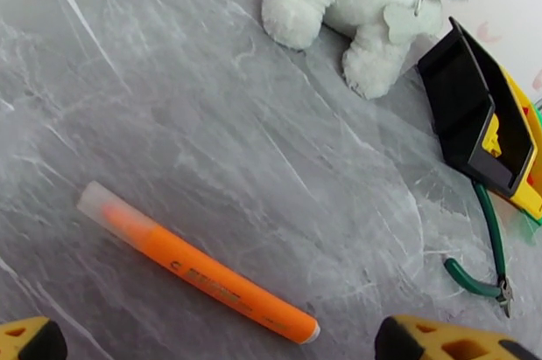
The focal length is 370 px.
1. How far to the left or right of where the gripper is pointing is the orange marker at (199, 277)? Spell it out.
left thirteen millimetres
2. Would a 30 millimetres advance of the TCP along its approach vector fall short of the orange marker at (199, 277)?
yes
